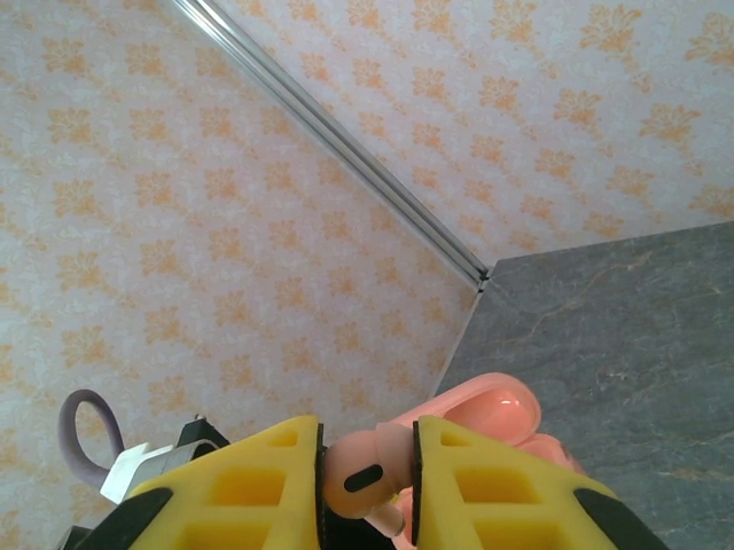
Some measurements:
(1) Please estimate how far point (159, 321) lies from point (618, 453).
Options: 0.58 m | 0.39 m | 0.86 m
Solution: 0.58 m
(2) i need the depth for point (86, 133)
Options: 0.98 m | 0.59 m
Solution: 0.59 m
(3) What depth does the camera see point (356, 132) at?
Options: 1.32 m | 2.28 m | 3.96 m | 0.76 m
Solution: 0.76 m
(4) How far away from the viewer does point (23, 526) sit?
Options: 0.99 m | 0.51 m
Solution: 0.51 m
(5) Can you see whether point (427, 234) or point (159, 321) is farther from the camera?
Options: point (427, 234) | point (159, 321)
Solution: point (427, 234)
